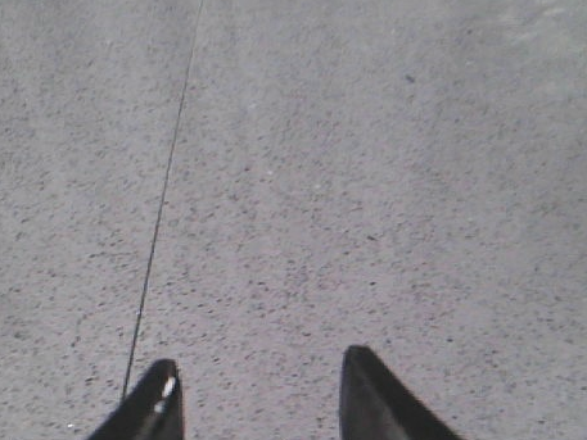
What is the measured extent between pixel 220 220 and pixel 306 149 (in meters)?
0.09

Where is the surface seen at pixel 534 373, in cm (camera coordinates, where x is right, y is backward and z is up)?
(11.3, -30.5, -7.2)

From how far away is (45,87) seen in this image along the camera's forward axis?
0.45 m

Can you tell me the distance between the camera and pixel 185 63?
1.580 ft

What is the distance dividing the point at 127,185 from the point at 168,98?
0.10 meters

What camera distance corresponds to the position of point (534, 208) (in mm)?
388

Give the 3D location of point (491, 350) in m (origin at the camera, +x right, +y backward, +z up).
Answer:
(0.095, -0.313, -0.063)

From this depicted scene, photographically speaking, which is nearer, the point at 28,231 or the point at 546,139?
the point at 28,231

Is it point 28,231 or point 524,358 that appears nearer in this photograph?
point 524,358

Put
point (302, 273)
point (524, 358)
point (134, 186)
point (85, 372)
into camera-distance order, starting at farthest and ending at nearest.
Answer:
point (134, 186), point (302, 273), point (524, 358), point (85, 372)

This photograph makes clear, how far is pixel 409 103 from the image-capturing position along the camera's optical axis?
1.505 feet

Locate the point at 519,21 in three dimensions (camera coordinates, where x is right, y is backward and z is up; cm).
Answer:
(19.0, -55.2, 16.8)

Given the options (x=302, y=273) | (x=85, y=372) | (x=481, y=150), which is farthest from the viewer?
(x=481, y=150)

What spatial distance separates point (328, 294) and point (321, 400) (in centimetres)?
6.1

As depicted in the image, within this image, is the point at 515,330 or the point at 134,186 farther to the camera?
the point at 134,186

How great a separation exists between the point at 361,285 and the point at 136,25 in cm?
31.4

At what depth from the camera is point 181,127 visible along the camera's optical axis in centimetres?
42.6

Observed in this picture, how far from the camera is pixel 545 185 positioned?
403mm

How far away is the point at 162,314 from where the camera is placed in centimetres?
31.5

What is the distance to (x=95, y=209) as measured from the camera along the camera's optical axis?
1.199 ft

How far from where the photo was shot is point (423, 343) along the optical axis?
0.31 m

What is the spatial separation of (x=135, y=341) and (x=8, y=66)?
0.28 metres

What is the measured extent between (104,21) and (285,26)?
15.0cm
